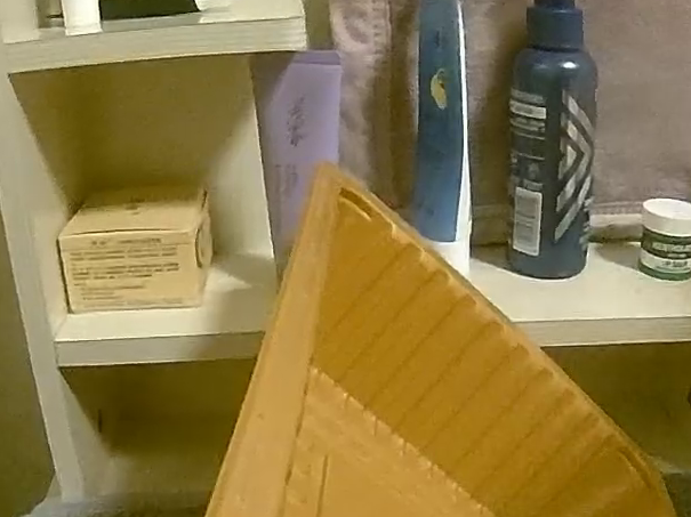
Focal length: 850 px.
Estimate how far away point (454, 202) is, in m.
0.372
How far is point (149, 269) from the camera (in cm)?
38.2
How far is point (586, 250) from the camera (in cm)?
41.4
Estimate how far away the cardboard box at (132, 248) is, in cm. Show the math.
True span: about 7.1 cm
Edges: (57, 252), (212, 245)
Span in pixels = sqrt((212 - 57)^2 + (252 - 245)^2) = 155 px
Depth = focal length * true span / span in pixels = 850 * 7.1 / 155 = 38.9 cm
